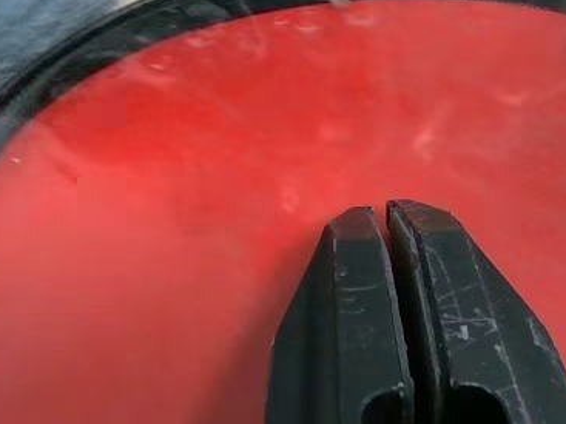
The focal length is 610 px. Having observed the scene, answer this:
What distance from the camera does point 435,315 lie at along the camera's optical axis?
6.8 centimetres

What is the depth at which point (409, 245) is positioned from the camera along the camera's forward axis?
0.08m

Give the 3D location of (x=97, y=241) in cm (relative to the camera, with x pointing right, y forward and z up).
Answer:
(-3.4, 11.5, -0.5)

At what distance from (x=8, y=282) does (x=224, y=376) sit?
44mm

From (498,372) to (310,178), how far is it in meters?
0.06

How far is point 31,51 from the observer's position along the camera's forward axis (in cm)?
14.2

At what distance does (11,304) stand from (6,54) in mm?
62

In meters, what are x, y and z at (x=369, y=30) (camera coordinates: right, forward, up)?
(0.020, 0.139, 0.043)

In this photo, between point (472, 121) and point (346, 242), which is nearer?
point (346, 242)

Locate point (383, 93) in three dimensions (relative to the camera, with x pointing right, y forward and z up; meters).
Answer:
(0.022, 0.130, 0.026)

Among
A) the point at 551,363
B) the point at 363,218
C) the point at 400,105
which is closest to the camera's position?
the point at 551,363

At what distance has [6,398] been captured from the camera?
10.1cm

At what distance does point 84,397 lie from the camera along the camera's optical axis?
99 mm

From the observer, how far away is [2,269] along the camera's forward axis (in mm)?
113

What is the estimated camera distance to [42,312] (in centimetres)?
10.8

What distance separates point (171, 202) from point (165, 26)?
5.0 centimetres

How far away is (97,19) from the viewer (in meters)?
0.15

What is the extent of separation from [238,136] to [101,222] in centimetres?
3.2

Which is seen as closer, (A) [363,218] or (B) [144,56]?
(A) [363,218]

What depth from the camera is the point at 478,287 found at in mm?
71

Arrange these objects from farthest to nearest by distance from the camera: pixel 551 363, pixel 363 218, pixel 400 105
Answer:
pixel 400 105 > pixel 363 218 > pixel 551 363

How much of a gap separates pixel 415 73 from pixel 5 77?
94 mm
